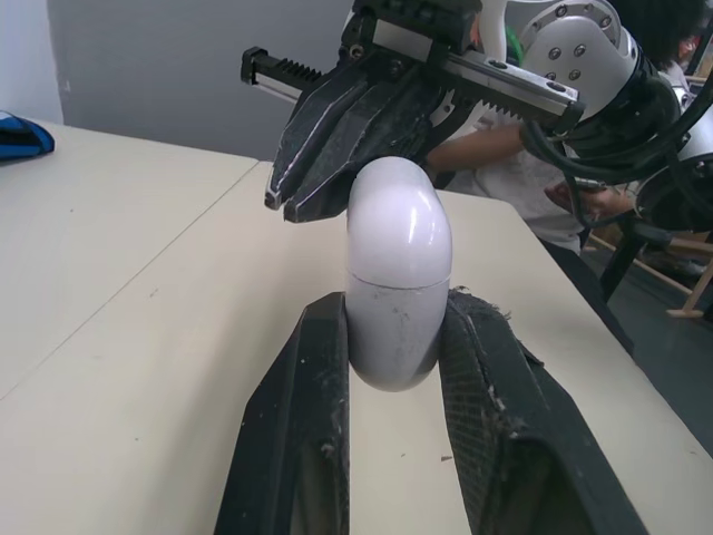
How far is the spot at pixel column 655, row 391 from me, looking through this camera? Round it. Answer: It's roughly 31 cm from the lens.
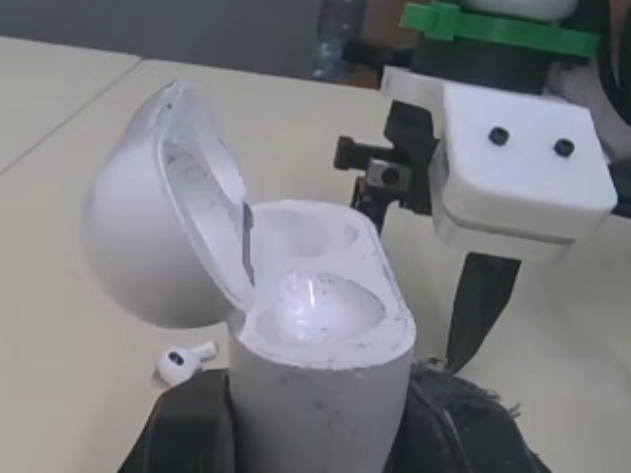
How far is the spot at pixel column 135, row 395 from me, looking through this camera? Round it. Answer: It's roughly 28 cm from the lens.
